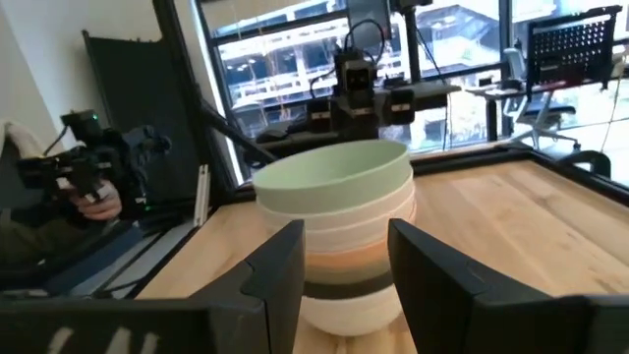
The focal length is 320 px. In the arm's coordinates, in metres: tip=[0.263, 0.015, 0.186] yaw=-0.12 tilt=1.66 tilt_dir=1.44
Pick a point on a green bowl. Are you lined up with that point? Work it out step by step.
Green bowl: at (321, 188)
Going straight down, the gripper lands: below the image
Gap right in the image ≈ -0.013 m
Gap up in the image ≈ 0.126 m
Image right, in the arm's axes = (cos(yaw), sin(yaw)) = (cos(-0.12), sin(-0.12)) = (0.993, -0.120)
Image up, in the arm's axes = (-sin(yaw), cos(yaw)) = (0.120, 0.993)
Move = gap right * image right + gap up * image up = -0.013 * (0.993, -0.120) + 0.126 * (0.120, 0.993) = (0.002, 0.127) m
Goal = tip + move = (0.263, 0.015) + (0.002, 0.127) = (0.265, 0.142) m
Length of the move = sqrt(0.002^2 + 0.127^2) = 0.127 m
Lined up (within 0.02 m)? 0.127 >= 0.02, so no
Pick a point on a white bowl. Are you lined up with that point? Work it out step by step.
White bowl: at (357, 316)
Going straight down, the gripper lands: below the image
Gap right in the image ≈ -0.002 m
Gap up in the image ≈ 0.141 m
Image right, in the arm's axes = (cos(yaw), sin(yaw)) = (cos(-0.12), sin(-0.12)) = (0.993, -0.120)
Image up, in the arm's axes = (-sin(yaw), cos(yaw)) = (0.120, 0.993)
Move = gap right * image right + gap up * image up = -0.002 * (0.993, -0.120) + 0.141 * (0.120, 0.993) = (0.015, 0.140) m
Goal = tip + move = (0.263, 0.015) + (0.015, 0.140) = (0.278, 0.155) m
Length of the move = sqrt(0.015^2 + 0.140^2) = 0.141 m
Lined up (within 0.02 m)? 0.141 >= 0.02, so no
